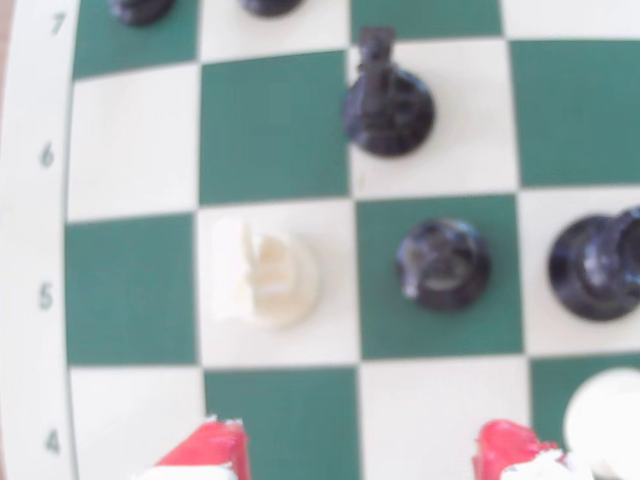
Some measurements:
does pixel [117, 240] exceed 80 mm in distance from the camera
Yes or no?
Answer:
yes
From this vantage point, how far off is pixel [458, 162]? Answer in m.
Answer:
The estimated depth of pixel [458, 162] from the camera is 0.18 m.
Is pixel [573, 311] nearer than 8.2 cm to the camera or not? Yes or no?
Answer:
no
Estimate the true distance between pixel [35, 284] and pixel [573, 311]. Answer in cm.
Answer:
The distance of pixel [35, 284] from pixel [573, 311] is about 13 cm.
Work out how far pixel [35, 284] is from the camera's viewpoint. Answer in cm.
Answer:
The estimated depth of pixel [35, 284] from the camera is 20 cm.
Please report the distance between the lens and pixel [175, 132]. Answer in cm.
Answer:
The camera sees pixel [175, 132] at a depth of 19 cm.
